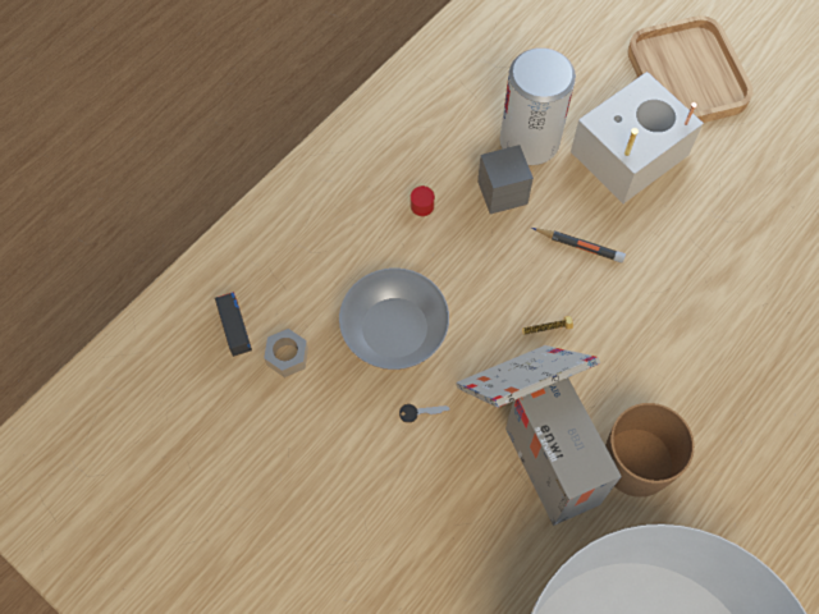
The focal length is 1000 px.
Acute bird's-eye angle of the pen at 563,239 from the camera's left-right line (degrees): 21 degrees
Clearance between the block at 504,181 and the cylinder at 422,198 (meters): 0.053 m
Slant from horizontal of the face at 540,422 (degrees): 1 degree
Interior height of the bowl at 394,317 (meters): 0.025 m
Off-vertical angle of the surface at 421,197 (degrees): 89 degrees
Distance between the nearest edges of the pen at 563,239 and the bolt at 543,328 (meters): 0.077 m
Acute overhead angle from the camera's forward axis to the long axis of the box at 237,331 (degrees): 19 degrees
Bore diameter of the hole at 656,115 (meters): 0.042 m
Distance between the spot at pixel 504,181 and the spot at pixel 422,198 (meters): 0.089 m
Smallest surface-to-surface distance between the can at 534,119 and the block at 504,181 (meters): 0.010 m
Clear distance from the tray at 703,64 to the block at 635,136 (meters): 0.006 m
